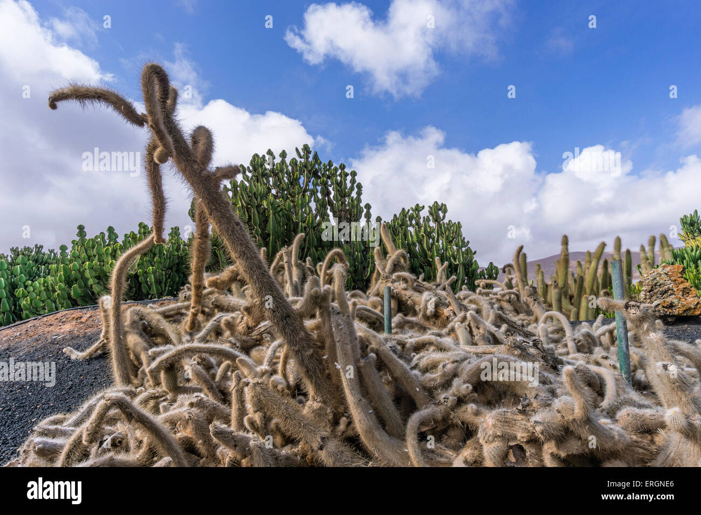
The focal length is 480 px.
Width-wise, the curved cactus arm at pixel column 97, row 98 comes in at 6 cm.
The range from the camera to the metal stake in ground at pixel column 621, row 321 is 209 cm.
